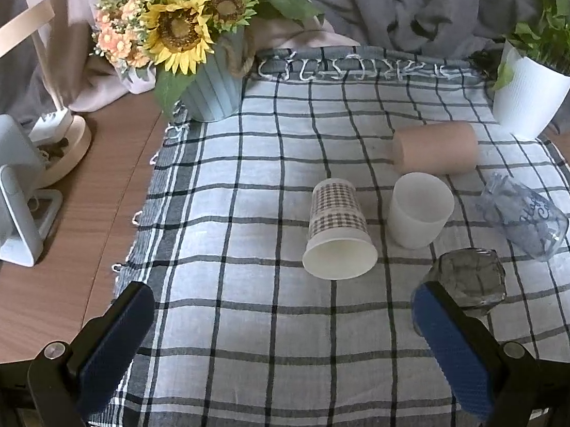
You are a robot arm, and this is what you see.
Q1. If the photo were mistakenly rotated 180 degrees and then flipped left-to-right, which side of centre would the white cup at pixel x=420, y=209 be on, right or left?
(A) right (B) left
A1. (A) right

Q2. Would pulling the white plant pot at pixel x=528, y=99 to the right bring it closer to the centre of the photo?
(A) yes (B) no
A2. (B) no

